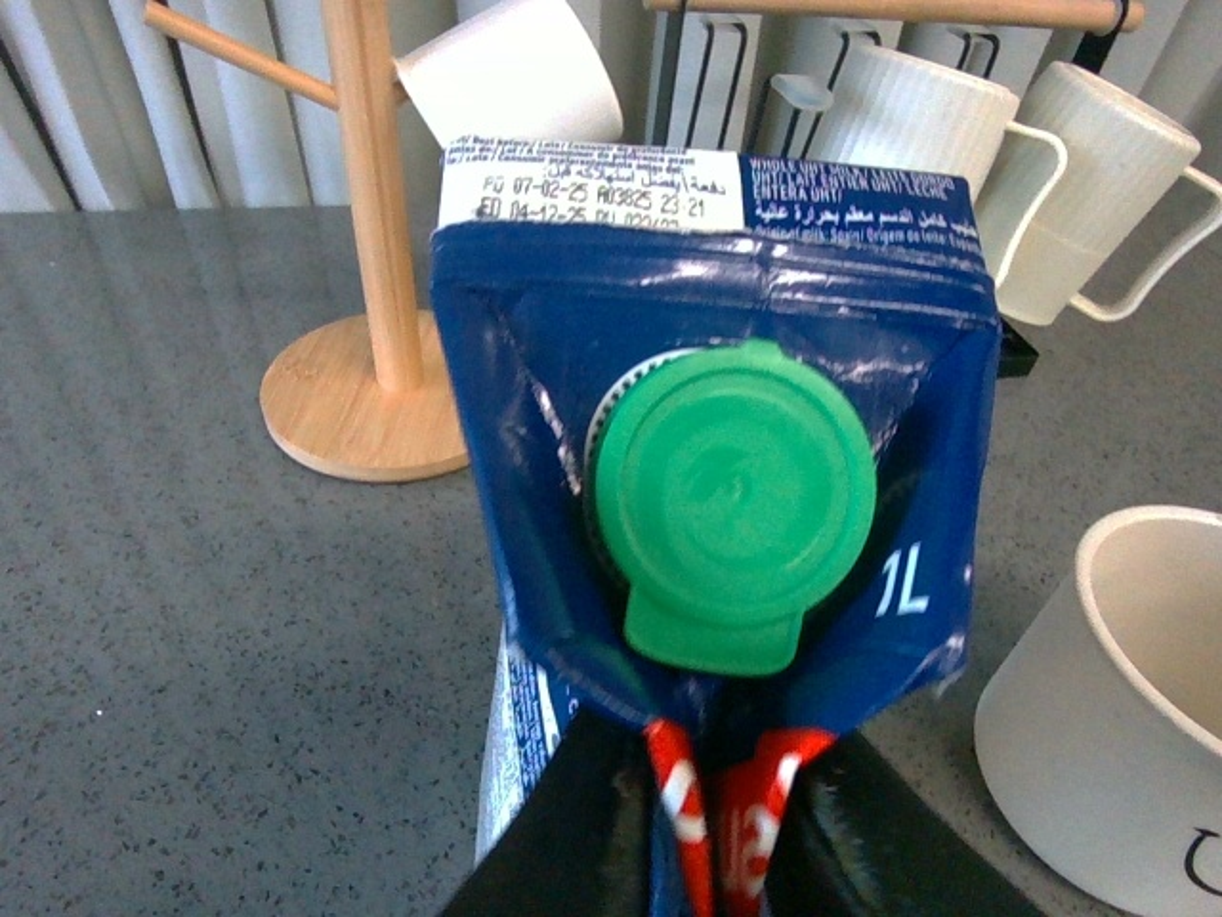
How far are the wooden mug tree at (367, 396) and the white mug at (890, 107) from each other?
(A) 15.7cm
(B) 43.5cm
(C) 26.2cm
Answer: C
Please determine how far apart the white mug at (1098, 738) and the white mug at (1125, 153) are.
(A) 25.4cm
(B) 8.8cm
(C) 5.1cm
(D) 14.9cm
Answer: A
